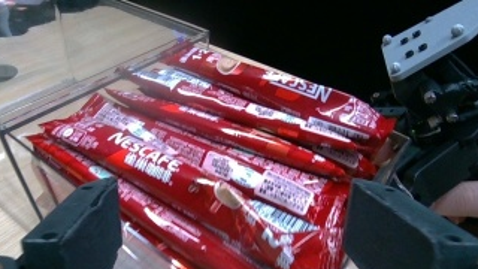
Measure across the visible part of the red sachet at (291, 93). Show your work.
Actual span ≈ 13.3 cm
Edge pixels: (188, 48), (387, 136)
Apparent span = √((387 - 188)² + (136 - 48)²) = 218 px
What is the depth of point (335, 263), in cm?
10.0
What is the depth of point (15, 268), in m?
0.064
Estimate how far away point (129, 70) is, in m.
0.190
